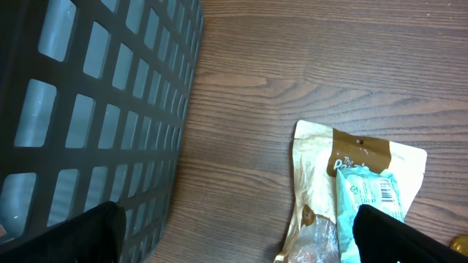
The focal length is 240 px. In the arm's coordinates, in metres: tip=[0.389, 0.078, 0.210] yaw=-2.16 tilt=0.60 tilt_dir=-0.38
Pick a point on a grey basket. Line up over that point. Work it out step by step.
Grey basket: at (99, 55)
Spot straight below the gripper: (257, 179)
Gap right in the picture ≈ -0.070 m
Gap up in the picture ≈ 0.076 m
Picture right, in the arm's axes = (cos(yaw), sin(yaw)) = (cos(-2.16), sin(-2.16)) = (-0.556, -0.831)
Picture up, in the arm's axes = (-sin(yaw), cos(yaw)) = (0.831, -0.556)
Move = gap right · picture right + gap up · picture up = -0.070 · (-0.556, -0.831) + 0.076 · (0.831, -0.556) = (0.102, 0.016) m
New position = tip + move = (0.389, 0.078) + (0.102, 0.016) = (0.491, 0.094) m
Length of the move = √(0.102² + 0.016²) = 0.103 m
Lined up before the move (within 0.02 m)? 0.103 ≥ 0.02, so no
